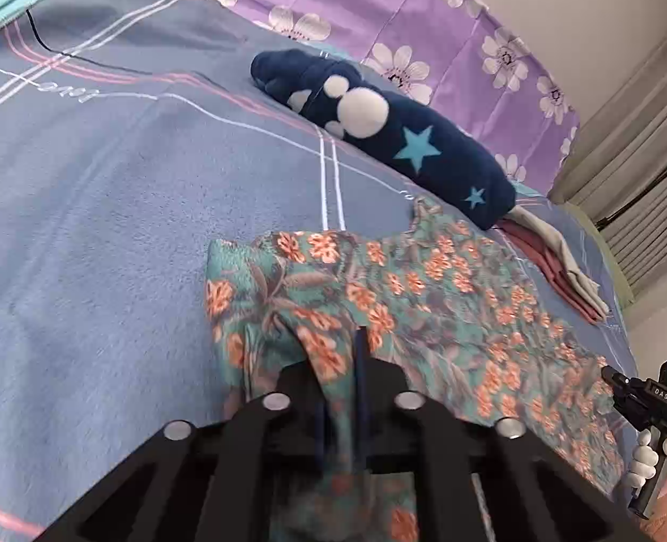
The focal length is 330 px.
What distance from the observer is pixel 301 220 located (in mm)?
207

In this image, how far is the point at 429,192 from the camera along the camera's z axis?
373mm

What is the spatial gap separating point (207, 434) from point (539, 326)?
361 millimetres

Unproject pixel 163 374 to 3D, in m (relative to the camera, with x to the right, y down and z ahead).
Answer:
(-0.066, 0.040, 0.111)

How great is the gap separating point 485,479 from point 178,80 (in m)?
0.33

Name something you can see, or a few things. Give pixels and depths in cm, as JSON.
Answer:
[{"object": "floral garment", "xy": [402, 296], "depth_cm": 20.5}, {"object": "bed", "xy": [81, 226], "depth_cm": 12.3}]

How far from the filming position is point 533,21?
838mm

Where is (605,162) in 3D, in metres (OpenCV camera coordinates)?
(1.349, -0.522, 1.144)

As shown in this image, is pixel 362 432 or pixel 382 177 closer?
pixel 362 432

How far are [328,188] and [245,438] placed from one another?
205 mm

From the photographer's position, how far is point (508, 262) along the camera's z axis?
0.35 metres

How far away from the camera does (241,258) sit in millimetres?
141

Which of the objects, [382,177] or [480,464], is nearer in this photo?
[480,464]

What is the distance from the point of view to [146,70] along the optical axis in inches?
9.74

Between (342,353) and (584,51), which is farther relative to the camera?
(584,51)

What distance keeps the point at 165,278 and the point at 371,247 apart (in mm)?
131

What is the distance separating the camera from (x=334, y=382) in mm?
95

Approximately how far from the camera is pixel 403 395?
8.4 cm
